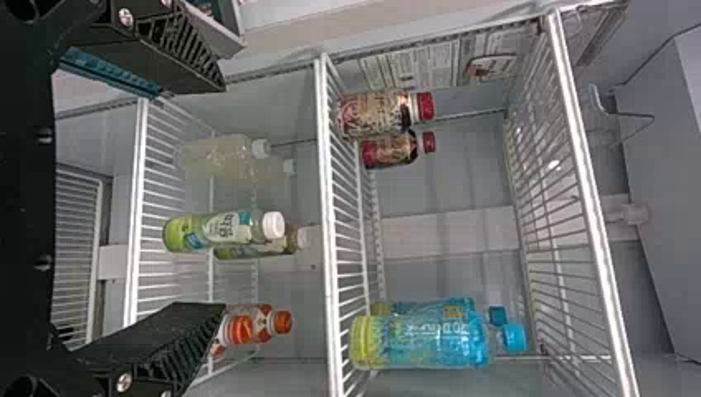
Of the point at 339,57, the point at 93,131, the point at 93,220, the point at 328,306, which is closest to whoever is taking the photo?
the point at 328,306

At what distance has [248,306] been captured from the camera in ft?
2.060

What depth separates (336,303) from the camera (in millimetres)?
404

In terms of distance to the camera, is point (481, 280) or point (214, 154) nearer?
point (214, 154)

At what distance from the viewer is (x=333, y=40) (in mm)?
469

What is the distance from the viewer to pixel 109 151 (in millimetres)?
797

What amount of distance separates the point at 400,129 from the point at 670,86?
406 millimetres

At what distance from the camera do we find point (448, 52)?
508 mm

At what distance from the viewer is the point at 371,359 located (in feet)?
1.398

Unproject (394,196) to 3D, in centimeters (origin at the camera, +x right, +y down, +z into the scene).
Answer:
(8.1, -0.2, 76.8)

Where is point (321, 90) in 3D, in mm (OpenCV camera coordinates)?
(-44, -136, 457)

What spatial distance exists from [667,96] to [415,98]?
0.388 m

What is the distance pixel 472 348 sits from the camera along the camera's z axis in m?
0.403

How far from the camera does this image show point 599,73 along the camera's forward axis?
1.932ft

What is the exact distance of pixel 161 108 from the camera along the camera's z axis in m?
0.576

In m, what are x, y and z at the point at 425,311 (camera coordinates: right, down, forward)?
(0.103, 0.170, 0.529)

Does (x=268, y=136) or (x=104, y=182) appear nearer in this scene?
(x=268, y=136)

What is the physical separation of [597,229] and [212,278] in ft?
1.915

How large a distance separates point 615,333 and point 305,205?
1.968ft

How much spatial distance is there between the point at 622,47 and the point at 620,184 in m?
0.263

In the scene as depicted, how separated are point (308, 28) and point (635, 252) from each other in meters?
0.669

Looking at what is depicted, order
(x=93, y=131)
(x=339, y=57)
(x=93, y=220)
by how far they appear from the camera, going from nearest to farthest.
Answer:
(x=339, y=57)
(x=93, y=131)
(x=93, y=220)
